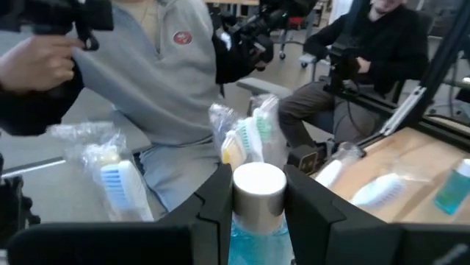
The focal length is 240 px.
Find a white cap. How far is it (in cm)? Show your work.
Location: (260, 181)
Endpoints: (259, 163), (259, 234)
Size in the image = 234 - 163 = 71 px
Real size ≈ 2.8 cm
Distance from the camera = focal length * real size / size in the image = 240 * 2.8 / 71 = 9.5 cm
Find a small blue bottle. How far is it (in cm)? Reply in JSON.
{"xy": [454, 191], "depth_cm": 36.9}
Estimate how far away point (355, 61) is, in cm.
74.1
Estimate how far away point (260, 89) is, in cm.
96.4
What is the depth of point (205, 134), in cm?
80.4
